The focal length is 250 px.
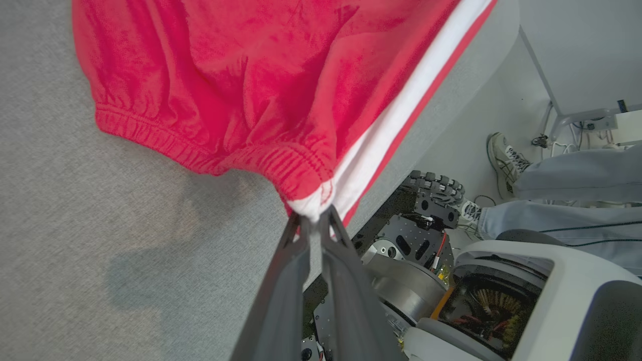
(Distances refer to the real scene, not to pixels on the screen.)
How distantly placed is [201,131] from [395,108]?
13.5cm

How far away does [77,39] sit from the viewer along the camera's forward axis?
0.160 meters

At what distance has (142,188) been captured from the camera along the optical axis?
7.13 inches

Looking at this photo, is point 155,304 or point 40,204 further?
point 155,304

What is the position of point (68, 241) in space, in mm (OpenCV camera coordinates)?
(-169, 47, 162)

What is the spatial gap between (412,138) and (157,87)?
0.906 feet

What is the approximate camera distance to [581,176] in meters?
0.734

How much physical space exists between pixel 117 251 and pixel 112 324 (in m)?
0.055

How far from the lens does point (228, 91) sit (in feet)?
0.613

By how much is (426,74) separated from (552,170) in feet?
3.297

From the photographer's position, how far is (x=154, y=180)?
18.5 centimetres

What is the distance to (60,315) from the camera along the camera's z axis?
15.9 centimetres

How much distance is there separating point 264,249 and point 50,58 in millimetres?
211

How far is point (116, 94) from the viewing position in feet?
0.536

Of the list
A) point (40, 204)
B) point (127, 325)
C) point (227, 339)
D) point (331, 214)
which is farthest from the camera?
point (227, 339)

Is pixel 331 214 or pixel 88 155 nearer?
pixel 331 214

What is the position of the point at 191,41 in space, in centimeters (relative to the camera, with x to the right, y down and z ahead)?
(-9.2, -9.7, 17.9)

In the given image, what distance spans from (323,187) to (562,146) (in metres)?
1.573

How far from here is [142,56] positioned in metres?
0.170

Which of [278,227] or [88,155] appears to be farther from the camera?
[278,227]

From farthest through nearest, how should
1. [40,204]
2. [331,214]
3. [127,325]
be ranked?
[127,325] > [40,204] > [331,214]

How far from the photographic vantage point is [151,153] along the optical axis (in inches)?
7.21

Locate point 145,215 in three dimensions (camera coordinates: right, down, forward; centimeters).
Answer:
(-12.8, 3.2, 18.3)
